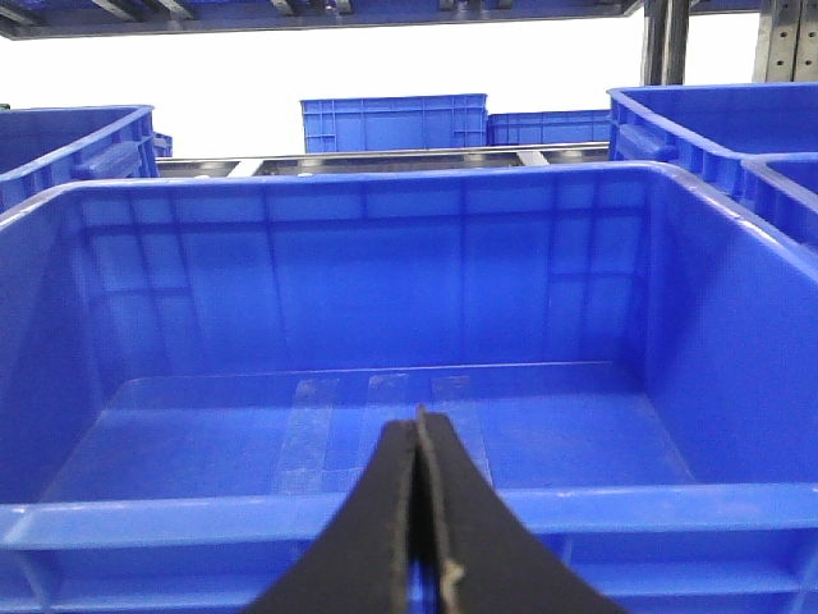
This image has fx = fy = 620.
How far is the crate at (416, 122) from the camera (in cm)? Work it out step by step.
Physical span ~ 33.8 cm
Edges: (305, 126), (486, 120)
Span in pixels = sqrt((486 - 305)**2 + (126 - 120)**2) = 181 px
Depth = focal length * physical span / span in pixels = 620 * 33.8 / 181 = 115.8 cm
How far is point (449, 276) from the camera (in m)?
0.447
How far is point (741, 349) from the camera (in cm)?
32.1
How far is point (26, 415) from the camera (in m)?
0.368
